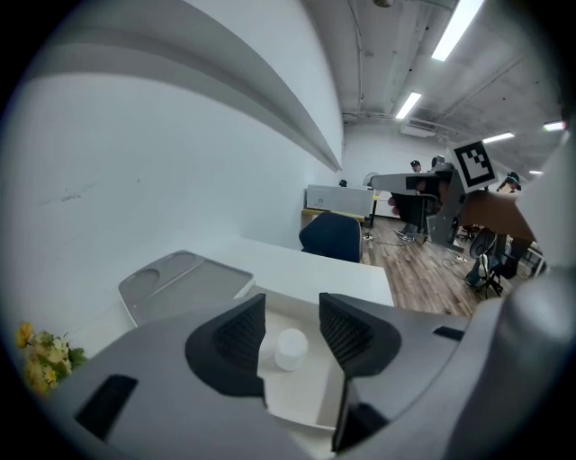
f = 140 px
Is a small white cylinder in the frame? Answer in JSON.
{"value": true}
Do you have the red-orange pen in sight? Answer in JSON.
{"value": false}
